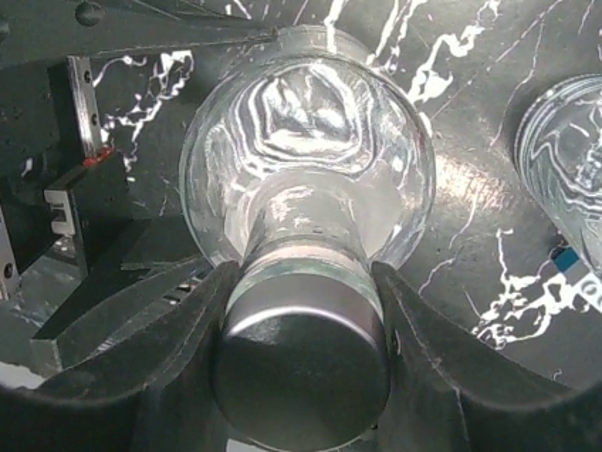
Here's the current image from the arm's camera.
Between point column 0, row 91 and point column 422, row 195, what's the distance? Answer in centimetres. 14.7
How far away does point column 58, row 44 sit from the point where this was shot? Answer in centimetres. 18.0
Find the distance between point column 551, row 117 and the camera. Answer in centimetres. 32.4
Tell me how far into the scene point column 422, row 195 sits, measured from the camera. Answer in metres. 0.195
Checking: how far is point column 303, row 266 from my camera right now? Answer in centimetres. 11.0
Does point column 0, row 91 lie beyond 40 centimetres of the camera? No
